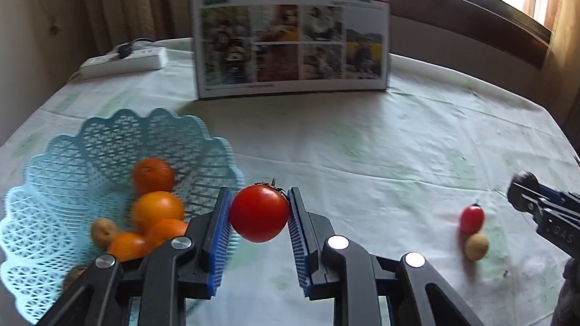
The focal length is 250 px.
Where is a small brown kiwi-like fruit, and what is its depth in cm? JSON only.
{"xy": [102, 229], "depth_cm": 15.9}
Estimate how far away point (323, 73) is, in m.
0.347
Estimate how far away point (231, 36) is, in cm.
31.8
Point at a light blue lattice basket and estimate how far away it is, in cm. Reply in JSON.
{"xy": [79, 181], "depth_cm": 20.7}
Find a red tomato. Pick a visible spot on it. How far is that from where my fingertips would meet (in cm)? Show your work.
Where the fingertips would meet: pixel (257, 197), depth ≈ 13.1 cm
Red tomato: pixel (258, 214), depth ≈ 10.1 cm
Forward = object depth − fingertip depth = 10.1 − 13.1 = -3.0 cm
Right of the fingertips ≈ 0.1 cm
Down from the fingertips ≈ 0.0 cm
Distance = √(forward² + right² + down²) = √((-3.0)² + 0.1² + 0.0²) = 3.0 cm
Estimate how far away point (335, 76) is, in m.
0.350
